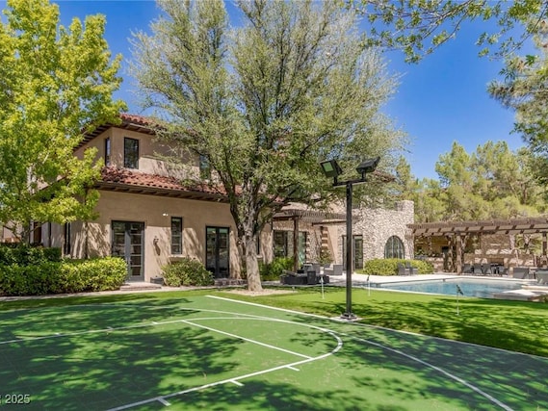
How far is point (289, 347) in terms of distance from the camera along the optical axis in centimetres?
771

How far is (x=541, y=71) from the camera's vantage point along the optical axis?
25.9 feet

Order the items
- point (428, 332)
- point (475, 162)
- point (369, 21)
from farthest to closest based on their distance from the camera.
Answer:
point (475, 162), point (428, 332), point (369, 21)

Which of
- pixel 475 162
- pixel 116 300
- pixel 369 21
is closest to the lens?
pixel 369 21

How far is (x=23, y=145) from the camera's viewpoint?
1346 centimetres

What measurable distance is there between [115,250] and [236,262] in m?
6.89

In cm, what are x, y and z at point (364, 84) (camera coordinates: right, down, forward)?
(356, -477, 1504)

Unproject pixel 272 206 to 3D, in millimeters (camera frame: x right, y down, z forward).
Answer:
(-92, 49, 19681)

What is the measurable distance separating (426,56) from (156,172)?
50.8ft

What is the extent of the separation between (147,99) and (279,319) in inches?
435

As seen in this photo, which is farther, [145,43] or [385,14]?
[145,43]

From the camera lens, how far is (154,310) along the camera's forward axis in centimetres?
1182

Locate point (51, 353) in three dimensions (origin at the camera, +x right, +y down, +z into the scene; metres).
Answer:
(-4.02, 2.68, 7.07)

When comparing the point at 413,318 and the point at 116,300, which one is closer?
the point at 413,318

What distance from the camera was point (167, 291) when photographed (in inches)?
652

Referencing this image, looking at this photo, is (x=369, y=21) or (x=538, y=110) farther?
(x=538, y=110)

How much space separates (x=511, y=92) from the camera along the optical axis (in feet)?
40.9

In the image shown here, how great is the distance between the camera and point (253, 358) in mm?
6965

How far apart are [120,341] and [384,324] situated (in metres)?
6.42

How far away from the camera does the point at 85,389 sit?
541 centimetres

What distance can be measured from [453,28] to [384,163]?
9.05 meters

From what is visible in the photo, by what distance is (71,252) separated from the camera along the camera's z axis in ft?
59.0

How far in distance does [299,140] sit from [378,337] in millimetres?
7966
